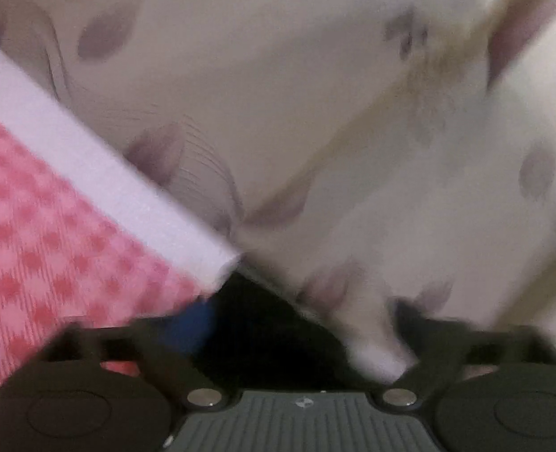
Report the depth value at the spot at (275, 156). Answer in centimeters. Tell me briefly. Close to 29.3 cm.
What's the camera's distance to the spot at (146, 63)? Answer in centimeters. Answer in a sentence. The depth is 25.5 cm.
Point to the pink checked bedsheet. (40, 236)
